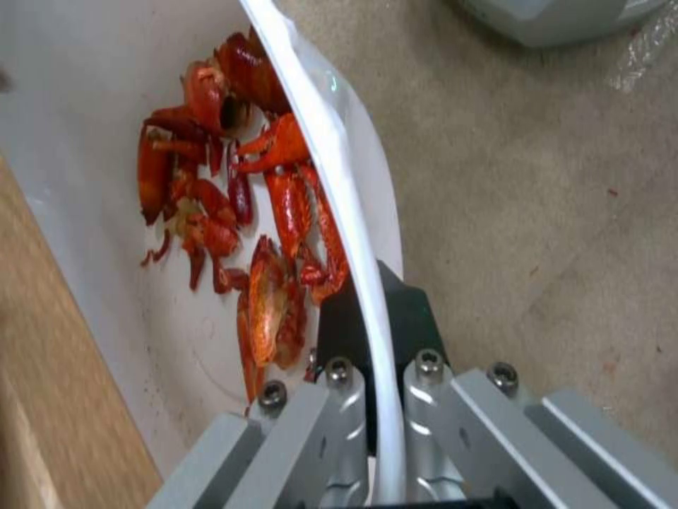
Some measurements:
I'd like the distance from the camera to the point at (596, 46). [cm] 64.8
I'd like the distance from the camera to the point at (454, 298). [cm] 74.8
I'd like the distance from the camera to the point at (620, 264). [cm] 64.4
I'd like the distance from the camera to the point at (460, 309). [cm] 74.5
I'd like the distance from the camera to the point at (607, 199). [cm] 65.1
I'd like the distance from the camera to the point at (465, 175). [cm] 74.4
